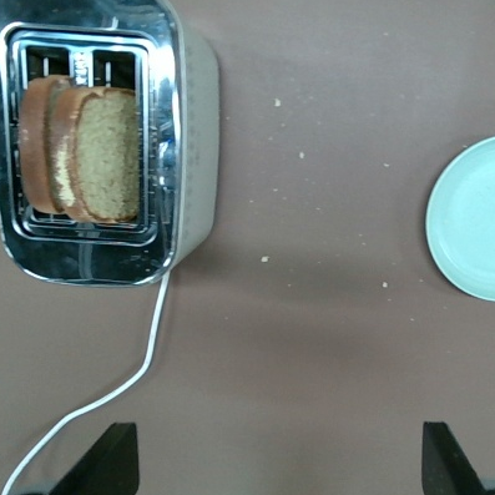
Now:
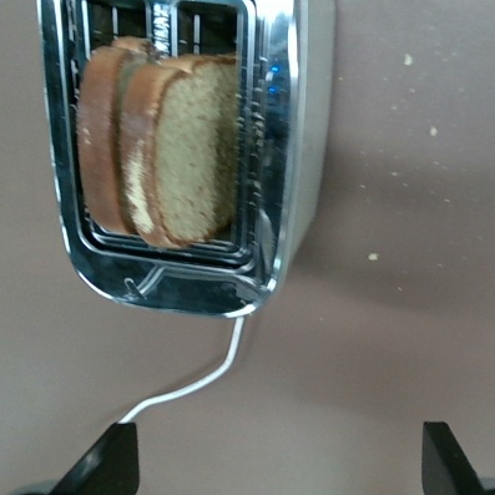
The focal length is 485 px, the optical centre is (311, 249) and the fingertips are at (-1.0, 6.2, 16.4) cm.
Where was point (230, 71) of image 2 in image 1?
[133, 100]
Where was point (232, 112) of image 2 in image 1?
[136, 130]
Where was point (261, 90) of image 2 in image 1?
[154, 109]
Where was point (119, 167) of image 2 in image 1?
[49, 157]
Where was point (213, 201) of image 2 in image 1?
[123, 194]
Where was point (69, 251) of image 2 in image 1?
[4, 240]
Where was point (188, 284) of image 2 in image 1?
[103, 258]
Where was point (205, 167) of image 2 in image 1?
[115, 166]
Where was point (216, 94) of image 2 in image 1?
[122, 114]
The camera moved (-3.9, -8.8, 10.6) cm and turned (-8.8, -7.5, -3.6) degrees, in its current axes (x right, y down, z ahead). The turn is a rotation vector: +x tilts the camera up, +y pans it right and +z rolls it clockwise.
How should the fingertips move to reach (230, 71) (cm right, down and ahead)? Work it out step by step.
Same point in image 1: (133, 100)
Lens distortion: small
With the camera's turn undone = (133, 100) rotated by (8.8, 7.5, 3.6) degrees = (206, 12)
Parallax in y = 12 − 71 = -59 px
Pixels from centre = 12 − 249 = -237 px
Depth = (focal length × move down − pixels from centre × move ahead) ÷ parallax = (485 × (-8.8) − (-237) × 10.6) ÷ (-59) = (-4268 − (-2512.2)) ÷ (-59) = -1755.8 ÷ (-59) = 29.8 cm
Right of the camera = (x − centre x) × depth ÷ focal length = (230 − 311) × 29.8 ÷ 485 = -5.0 cm
Down from the camera = (y − centre y) × depth ÷ focal length = (71 − 249) × 29.8 ÷ 485 = -10.9 cm
From the fingertips = (right, down, depth) − fingertips = (-5.0, -10.9, 29.8) − (-1.0, 6.2, 16.4) = (-4.0, -17.1, 13.4) cm
Is that point where the fingertips would close? no
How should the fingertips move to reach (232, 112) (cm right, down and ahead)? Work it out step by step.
Same point in image 1: (136, 130)
Lens distortion: small
With the camera's turn undone = (136, 130) rotated by (8.8, 7.5, 3.6) degrees = (208, 44)
Parallax in y = 44 − 112 = -68 px
Pixels from centre = 44 − 249 = -205 px
Depth = (focal length × move down − pixels from centre × move ahead) ÷ parallax = (485 × (-8.8) − (-205) × 10.6) ÷ (-68) = (-4268 − (-2173)) ÷ (-68) = -2095 ÷ (-68) = 30.8 cm
Right of the camera = (x − centre x) × depth ÷ focal length = (232 − 311) × 30.8 ÷ 485 = -5.0 cm
Down from the camera = (y − centre y) × depth ÷ focal length = (112 − 249) × 30.8 ÷ 485 = -8.7 cm
From the fingertips = (right, down, depth) − fingertips = (-5.0, -8.7, 30.8) − (-1.0, 6.2, 16.4) = (-4.0, -14.9, 14.4) cm
Is that point where the fingertips would close? no
